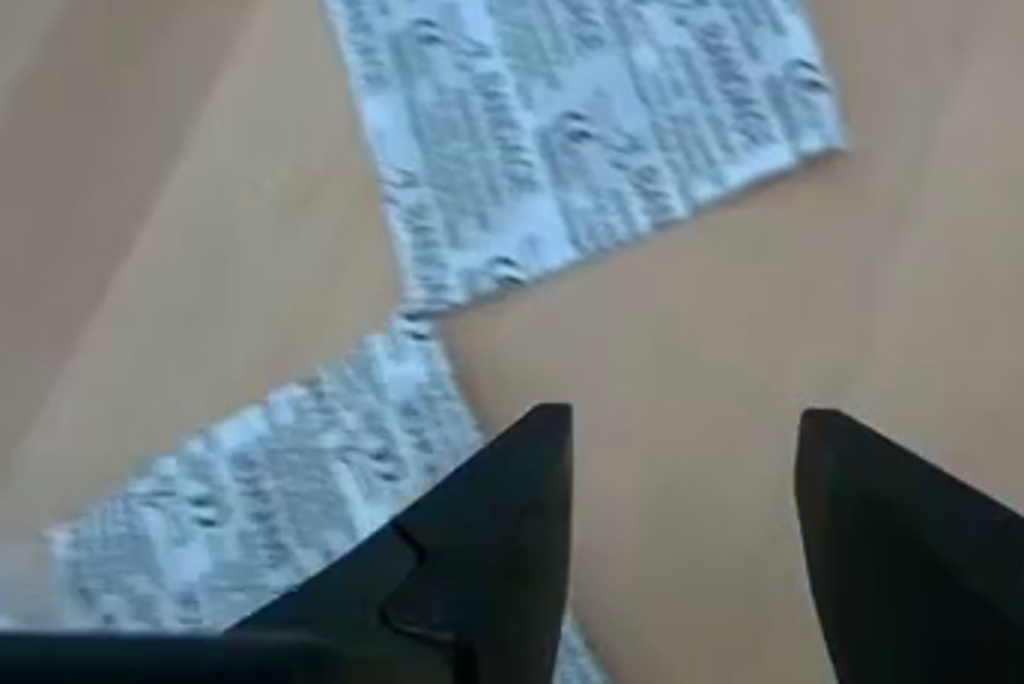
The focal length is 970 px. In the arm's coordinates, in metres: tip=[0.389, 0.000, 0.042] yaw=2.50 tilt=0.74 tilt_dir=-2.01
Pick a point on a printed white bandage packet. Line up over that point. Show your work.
Printed white bandage packet: pixel (589, 76)
Where the gripper would land: (712, 506)
Error right in the image ≈ -0.019 m
Error up in the image ≈ 0.079 m
Image right, in the arm's axes = (cos(yaw), sin(yaw)) = (cos(2.50), sin(2.50)) = (-0.801, 0.598)
Image up, in the arm's axes = (-sin(yaw), cos(yaw)) = (-0.598, -0.801)
Move = error right * image right + error up * image up = -0.019 * (-0.801, 0.598) + 0.079 * (-0.598, -0.801) = (-0.032, -0.075) m
New position = tip + move = (0.389, 0.000) + (-0.032, -0.075) = (0.357, -0.075) m
Distance to move = sqrt((-0.032)^2 + (-0.075)^2) = 0.082 m
Lined up to begin with (within 0.02 m)? 0.082 >= 0.02, so no
